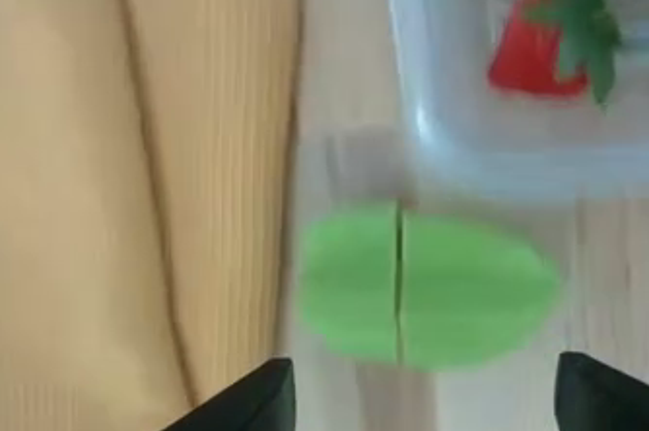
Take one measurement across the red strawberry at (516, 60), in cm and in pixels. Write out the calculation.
Actual size ≈ 2.1 cm
Endpoints: (488, 75), (561, 38)
Size in pixels = √((561 - 488)² + (75 - 38)²) = 82 px
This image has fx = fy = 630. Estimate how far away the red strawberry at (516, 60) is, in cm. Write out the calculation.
Distance from the camera = focal length × actual size / size in pixels = 630 × 2.1 / 82 = 16.1 cm
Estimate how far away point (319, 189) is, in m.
0.22
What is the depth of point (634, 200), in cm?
19.4
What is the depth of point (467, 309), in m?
0.18
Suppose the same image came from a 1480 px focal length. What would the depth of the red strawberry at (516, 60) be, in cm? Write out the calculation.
Distance from the camera = focal length × actual size / size in pixels = 1480 × 2.1 / 82 = 37.9 cm
